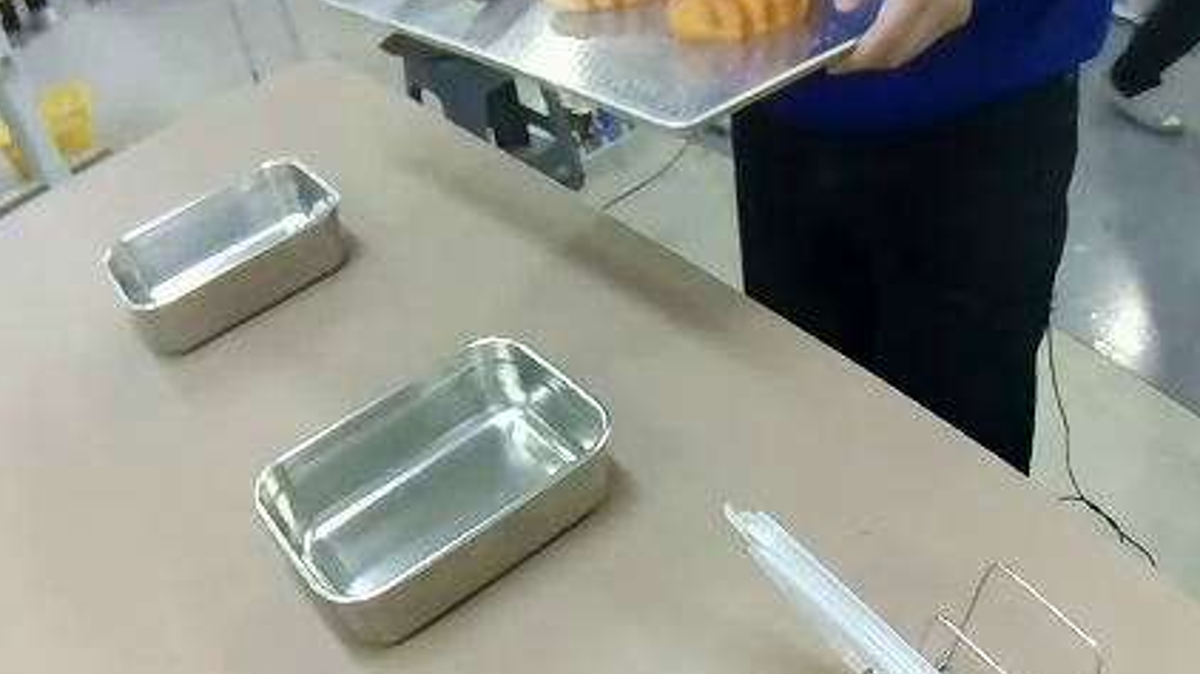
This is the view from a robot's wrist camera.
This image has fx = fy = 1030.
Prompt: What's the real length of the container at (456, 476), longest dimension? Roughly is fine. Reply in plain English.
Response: I make the container at (456, 476) about 191 mm.

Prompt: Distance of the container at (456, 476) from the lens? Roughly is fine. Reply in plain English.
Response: I'd say 624 mm.

